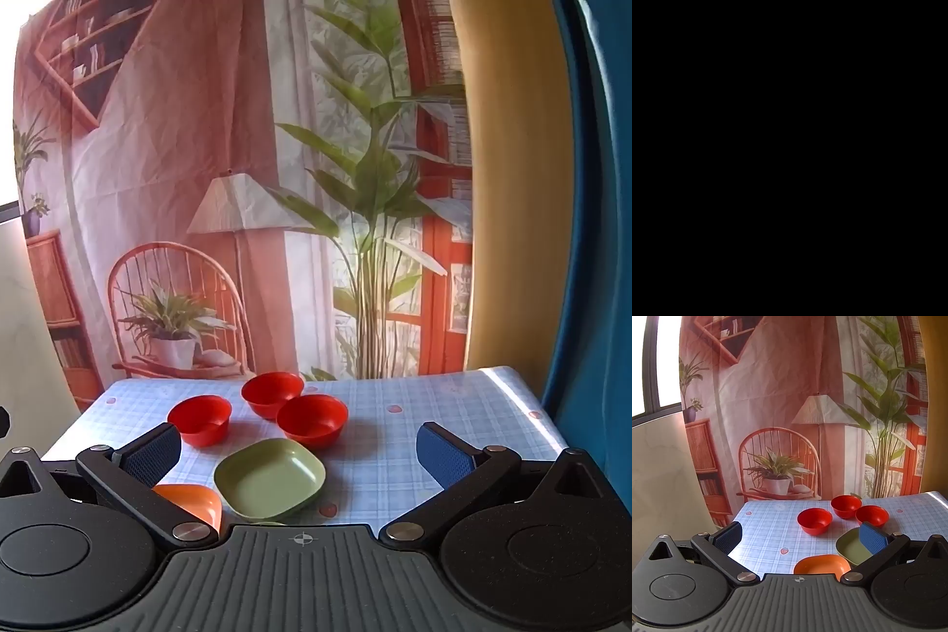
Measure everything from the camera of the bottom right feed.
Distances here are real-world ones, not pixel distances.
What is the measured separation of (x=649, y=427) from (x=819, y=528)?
3.258ft

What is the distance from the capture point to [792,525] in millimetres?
593

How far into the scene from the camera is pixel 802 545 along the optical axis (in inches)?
19.67

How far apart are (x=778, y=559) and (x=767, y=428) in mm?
506

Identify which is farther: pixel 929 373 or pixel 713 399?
pixel 713 399

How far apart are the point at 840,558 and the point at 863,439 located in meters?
0.47

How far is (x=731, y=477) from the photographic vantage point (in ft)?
2.89

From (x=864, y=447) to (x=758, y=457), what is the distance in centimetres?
45.5

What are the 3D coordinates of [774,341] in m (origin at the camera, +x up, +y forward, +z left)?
(0.521, 0.573, 0.070)

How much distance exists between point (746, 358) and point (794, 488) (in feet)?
2.00

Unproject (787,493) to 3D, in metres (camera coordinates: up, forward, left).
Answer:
(-0.090, 0.838, 0.011)

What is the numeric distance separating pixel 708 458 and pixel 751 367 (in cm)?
49.2

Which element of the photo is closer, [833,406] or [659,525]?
[833,406]

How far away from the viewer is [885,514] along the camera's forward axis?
0.51 meters

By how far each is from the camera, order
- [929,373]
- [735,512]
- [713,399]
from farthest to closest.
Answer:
[735,512] → [713,399] → [929,373]

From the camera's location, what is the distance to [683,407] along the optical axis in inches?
30.44

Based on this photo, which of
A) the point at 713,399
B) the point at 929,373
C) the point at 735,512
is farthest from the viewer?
the point at 735,512

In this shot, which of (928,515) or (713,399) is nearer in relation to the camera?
(928,515)

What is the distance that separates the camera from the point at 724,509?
0.98 m

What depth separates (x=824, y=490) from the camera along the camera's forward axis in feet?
2.64

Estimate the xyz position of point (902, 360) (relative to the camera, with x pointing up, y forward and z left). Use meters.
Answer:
(0.440, 0.489, -0.421)

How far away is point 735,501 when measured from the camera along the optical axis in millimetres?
936

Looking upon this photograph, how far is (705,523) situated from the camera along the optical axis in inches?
43.34
